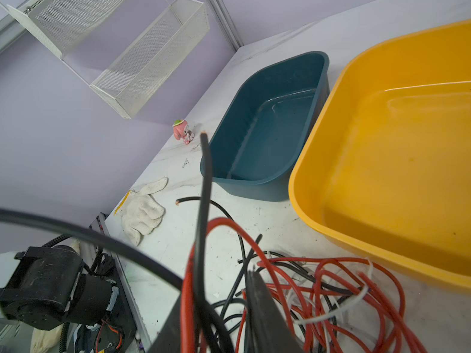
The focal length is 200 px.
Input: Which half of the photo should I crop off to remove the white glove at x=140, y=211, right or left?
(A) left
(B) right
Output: A
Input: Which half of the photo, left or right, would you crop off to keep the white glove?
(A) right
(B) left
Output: A
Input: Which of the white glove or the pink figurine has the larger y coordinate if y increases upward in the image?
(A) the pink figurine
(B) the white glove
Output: A
